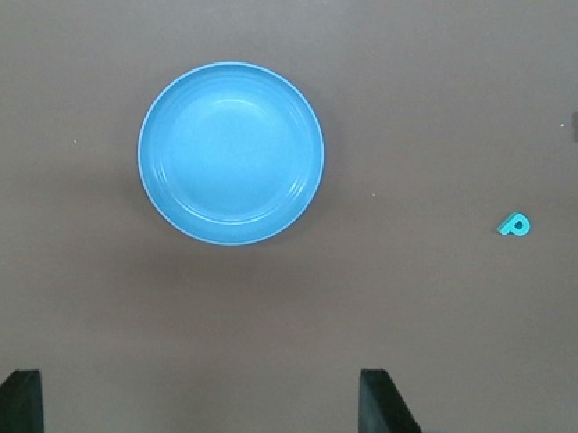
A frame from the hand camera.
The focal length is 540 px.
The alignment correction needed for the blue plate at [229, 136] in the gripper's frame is 0.3 centimeters to the right and 7.0 centimeters up.
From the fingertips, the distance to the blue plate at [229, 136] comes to 43.3 centimeters.
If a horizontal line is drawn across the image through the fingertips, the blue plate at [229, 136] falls above it.
